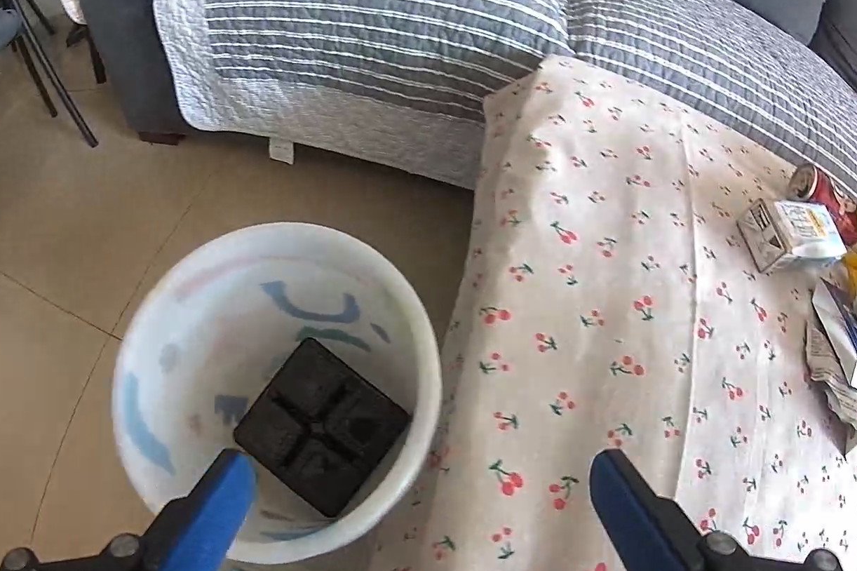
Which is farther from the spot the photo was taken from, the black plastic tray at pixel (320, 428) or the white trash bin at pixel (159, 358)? The black plastic tray.
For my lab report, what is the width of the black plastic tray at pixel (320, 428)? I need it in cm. 10.2cm.
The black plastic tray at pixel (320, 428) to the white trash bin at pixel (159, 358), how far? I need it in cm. 12.9cm.
